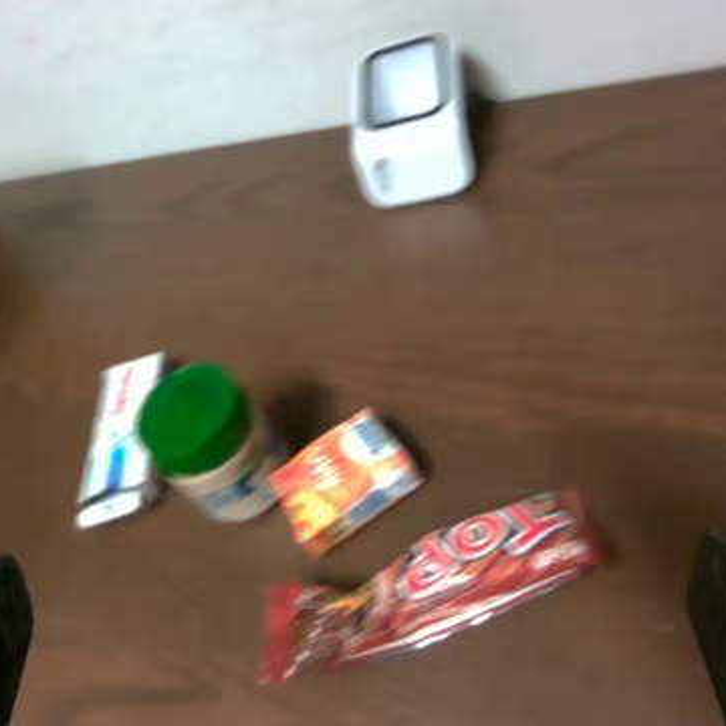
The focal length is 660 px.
the small orange tissue pack span (centimeters):
7.5
the small orange tissue pack range from camera (centimeters):
36.2
straight-line distance the small orange tissue pack seen at (353, 474) to the snack packet seen at (487, 563) (centimeters):
8.8
the small orange tissue pack width across (centimeters):
5.3
